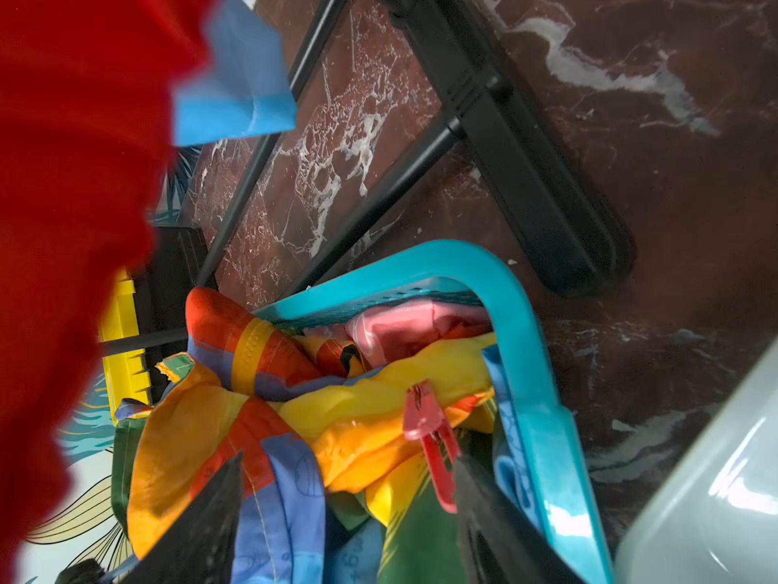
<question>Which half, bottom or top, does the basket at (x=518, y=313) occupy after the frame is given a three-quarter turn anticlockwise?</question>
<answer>Bottom</answer>
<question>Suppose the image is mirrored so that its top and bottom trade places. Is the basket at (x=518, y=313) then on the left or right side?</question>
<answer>Right</answer>
